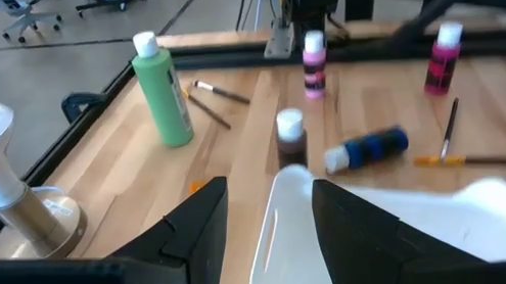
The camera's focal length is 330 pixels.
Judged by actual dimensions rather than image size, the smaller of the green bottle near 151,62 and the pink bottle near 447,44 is the pink bottle.
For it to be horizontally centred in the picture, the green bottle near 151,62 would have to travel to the right.
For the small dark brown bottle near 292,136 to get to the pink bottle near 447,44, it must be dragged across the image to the right.
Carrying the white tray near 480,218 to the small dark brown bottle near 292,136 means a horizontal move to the left in the frame.
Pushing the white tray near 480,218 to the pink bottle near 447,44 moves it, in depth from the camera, farther
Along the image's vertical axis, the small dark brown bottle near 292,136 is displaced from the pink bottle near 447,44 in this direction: down.
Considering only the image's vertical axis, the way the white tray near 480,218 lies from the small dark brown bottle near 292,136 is down.
